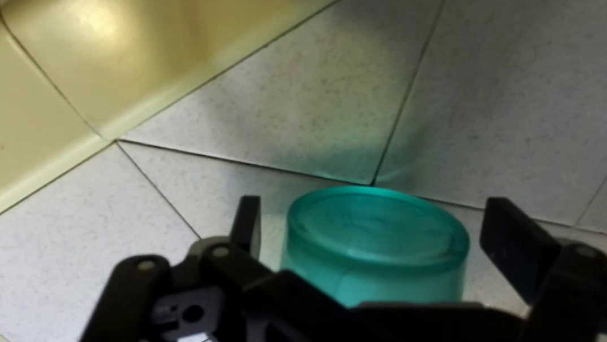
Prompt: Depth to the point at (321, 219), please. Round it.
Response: Measured from the camera, the point at (321, 219) is 16 cm away.

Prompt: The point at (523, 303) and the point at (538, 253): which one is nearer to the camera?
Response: For the point at (523, 303) versus the point at (538, 253), closer to the camera is the point at (538, 253).

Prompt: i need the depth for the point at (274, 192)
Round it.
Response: From the lens, the point at (274, 192) is about 18 cm away.

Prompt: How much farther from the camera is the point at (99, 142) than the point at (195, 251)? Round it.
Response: The camera's distance to the point at (99, 142) is greater than its distance to the point at (195, 251) by 3 cm.

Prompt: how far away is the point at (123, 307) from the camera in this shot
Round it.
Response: As far as I can tell, the point at (123, 307) is 9 cm from the camera.

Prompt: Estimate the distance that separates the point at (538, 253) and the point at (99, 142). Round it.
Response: The point at (538, 253) and the point at (99, 142) are 15 cm apart.

